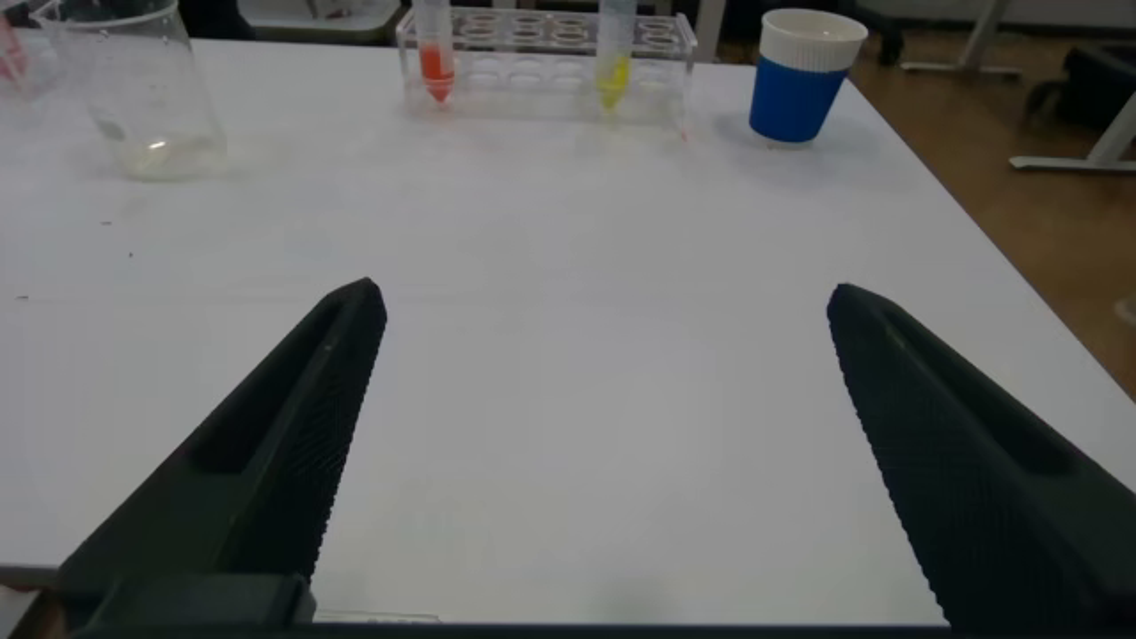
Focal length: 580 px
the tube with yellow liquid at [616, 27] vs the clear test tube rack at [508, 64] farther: The clear test tube rack.
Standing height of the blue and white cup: 92 mm.
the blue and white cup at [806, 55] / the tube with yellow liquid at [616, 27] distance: 145 mm.
